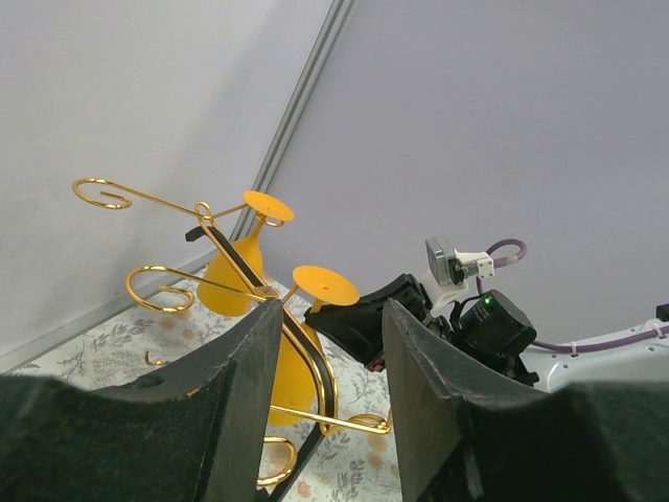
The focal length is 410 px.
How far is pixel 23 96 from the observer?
0.354 meters

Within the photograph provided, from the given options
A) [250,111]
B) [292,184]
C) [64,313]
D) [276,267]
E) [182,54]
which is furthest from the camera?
[276,267]

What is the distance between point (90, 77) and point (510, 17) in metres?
0.679

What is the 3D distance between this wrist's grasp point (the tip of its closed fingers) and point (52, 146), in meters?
0.405

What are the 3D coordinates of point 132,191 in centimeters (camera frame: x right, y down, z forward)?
(-28.2, -8.9, 55.5)

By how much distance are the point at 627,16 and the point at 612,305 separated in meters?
0.520

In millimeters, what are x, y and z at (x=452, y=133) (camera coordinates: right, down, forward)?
(226, -243, 796)

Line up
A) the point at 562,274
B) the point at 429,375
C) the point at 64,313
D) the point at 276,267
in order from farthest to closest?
the point at 276,267, the point at 562,274, the point at 64,313, the point at 429,375

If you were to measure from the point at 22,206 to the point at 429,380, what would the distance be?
0.487 m

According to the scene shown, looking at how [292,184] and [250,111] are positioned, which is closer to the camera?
[250,111]

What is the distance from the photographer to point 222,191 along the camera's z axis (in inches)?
31.75

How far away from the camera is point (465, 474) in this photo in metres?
0.062

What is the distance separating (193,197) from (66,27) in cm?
38.0

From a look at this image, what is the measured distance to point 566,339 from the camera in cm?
85.1

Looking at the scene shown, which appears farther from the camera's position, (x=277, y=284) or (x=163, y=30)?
(x=277, y=284)

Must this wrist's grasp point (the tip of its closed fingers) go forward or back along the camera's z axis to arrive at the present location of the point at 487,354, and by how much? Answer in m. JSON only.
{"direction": "forward", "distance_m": 0.294}

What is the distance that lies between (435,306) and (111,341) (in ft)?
1.551

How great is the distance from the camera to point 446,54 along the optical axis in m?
0.757

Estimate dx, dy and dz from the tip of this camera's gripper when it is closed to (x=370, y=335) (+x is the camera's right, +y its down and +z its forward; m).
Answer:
(0.040, 0.066, 0.292)

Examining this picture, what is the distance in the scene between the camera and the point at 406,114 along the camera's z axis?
81.2cm

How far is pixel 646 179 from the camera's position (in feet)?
2.365

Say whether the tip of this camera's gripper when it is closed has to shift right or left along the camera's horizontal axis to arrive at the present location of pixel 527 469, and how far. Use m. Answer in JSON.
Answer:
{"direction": "right", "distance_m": 0.025}

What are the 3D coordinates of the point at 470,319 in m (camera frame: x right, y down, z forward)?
(0.147, 0.069, 0.446)

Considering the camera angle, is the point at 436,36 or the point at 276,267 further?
the point at 276,267

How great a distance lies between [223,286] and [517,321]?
381 mm

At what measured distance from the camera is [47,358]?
0.529m

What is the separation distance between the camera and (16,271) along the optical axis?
457 mm
